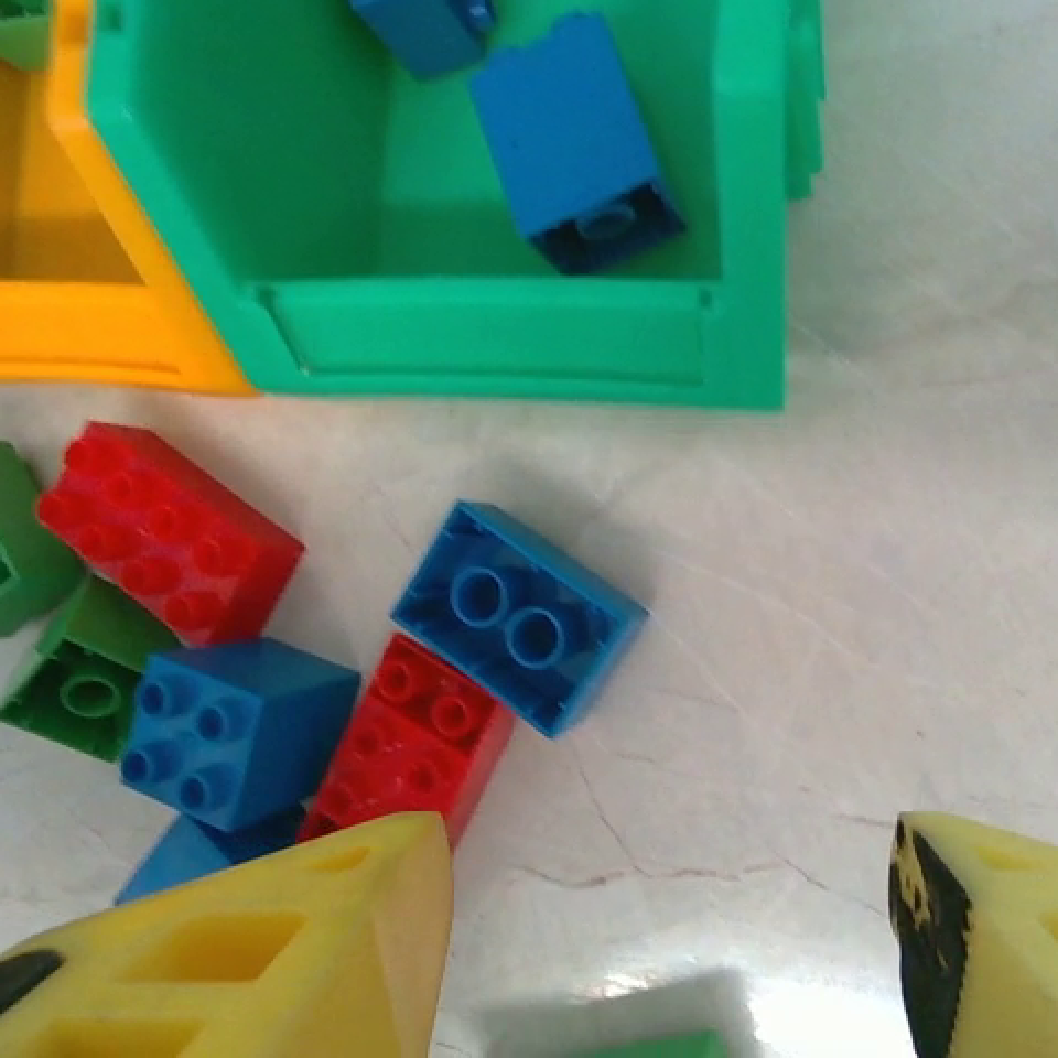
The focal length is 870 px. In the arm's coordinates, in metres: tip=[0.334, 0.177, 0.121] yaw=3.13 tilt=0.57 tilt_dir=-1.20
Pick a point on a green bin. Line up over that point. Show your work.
Green bin: at (514, 355)
Where the gripper would land: (778, 717)
Error right in the image ≈ -0.047 m
Error up in the image ≈ 0.076 m
Image right, in the arm's axes = (cos(yaw), sin(yaw)) = (cos(3.13), sin(3.13)) = (-1.000, 0.012)
Image up, in the arm's axes = (-sin(yaw), cos(yaw)) = (-0.012, -1.000)
Move = error right · image right + error up · image up = -0.047 · (-1.000, 0.012) + 0.076 · (-0.012, -1.000) = (0.046, -0.077) m
Target = tip + move = (0.334, 0.177) + (0.046, -0.077) = (0.380, 0.100) m
Distance to move = √(0.046² + (-0.077)²) = 0.090 m
Lined up already (within 0.02 m)? 0.090 ≥ 0.02, so no
